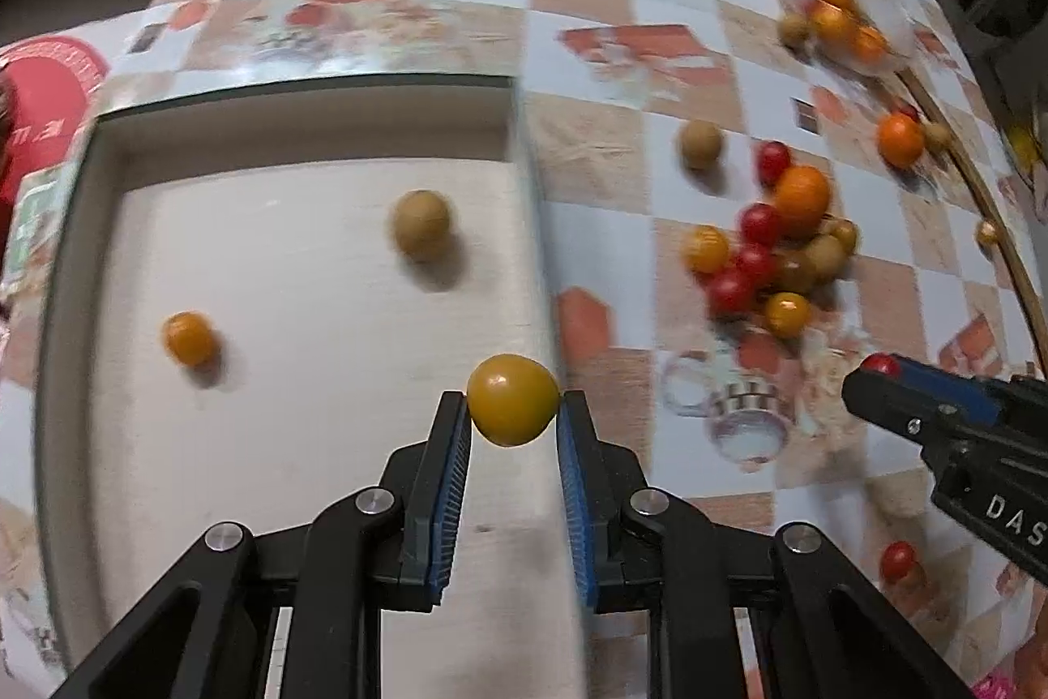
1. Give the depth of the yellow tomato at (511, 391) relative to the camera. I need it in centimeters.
11.2 cm
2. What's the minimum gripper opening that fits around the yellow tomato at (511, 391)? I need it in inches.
0.9 in
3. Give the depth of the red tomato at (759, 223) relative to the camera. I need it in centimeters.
21.8 cm
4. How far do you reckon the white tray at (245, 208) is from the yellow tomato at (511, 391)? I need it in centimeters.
15.9 cm
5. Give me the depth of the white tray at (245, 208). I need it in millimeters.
200 mm
